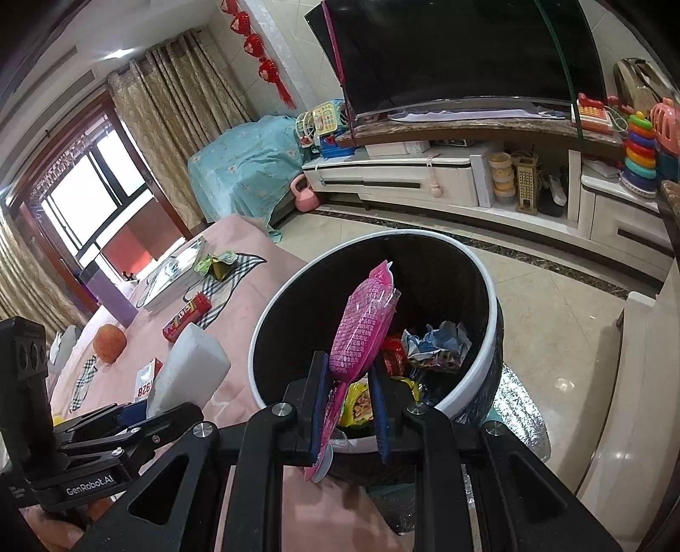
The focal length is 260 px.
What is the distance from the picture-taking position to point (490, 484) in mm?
47

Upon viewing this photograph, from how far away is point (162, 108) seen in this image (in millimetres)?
1475

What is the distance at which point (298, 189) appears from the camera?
167.6cm

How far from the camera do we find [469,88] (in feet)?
2.25

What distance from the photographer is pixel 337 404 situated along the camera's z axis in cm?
10.9

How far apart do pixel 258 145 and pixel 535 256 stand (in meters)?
1.73

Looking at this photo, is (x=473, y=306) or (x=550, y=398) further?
(x=550, y=398)

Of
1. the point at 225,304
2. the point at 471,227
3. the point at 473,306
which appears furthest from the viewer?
the point at 471,227

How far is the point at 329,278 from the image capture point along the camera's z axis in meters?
0.28

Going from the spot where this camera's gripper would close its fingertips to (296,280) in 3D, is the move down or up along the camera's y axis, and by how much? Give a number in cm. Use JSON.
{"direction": "up", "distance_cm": 4.8}

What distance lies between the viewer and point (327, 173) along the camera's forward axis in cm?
144.0

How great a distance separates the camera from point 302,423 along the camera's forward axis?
7.2 cm

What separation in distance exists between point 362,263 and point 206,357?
184 mm

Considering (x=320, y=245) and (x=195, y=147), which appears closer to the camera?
(x=320, y=245)

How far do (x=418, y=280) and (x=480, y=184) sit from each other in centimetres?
78.0

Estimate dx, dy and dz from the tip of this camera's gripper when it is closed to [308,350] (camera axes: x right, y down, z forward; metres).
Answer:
(-0.041, 0.026, 0.143)

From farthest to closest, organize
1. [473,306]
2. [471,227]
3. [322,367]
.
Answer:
[471,227] → [473,306] → [322,367]

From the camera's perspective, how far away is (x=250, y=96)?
6.229 feet

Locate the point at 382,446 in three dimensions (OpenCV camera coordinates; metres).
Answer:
(0.011, 0.047, 0.069)

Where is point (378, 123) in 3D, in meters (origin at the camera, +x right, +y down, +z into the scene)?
(0.161, -0.832, 1.094)

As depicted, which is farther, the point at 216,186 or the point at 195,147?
the point at 195,147

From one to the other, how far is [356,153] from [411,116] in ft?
1.36

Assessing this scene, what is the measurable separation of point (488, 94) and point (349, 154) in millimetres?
818

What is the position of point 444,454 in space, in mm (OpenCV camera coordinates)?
(26, 43, 56)

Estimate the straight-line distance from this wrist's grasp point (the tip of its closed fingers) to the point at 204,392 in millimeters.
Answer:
94

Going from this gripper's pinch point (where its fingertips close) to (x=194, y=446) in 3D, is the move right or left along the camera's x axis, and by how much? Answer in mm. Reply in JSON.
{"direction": "left", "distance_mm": 44}

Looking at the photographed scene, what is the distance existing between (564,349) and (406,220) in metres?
0.90
